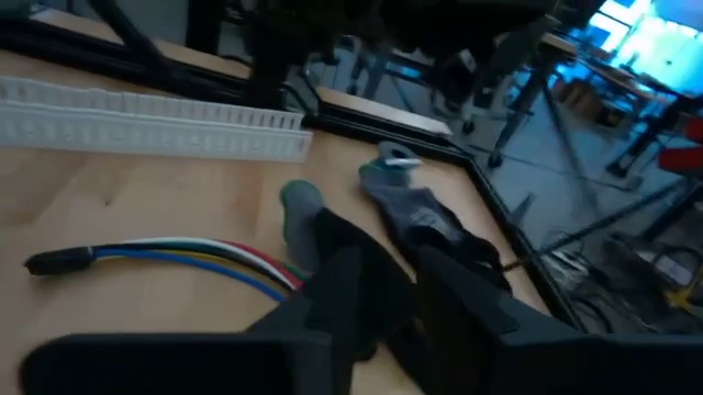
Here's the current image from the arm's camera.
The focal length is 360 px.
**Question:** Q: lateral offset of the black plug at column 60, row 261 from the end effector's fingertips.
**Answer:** 8.8 inches left

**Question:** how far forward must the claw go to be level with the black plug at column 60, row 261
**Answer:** 4.9 inches

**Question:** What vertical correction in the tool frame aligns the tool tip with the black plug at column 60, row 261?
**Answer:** 3.0 inches down

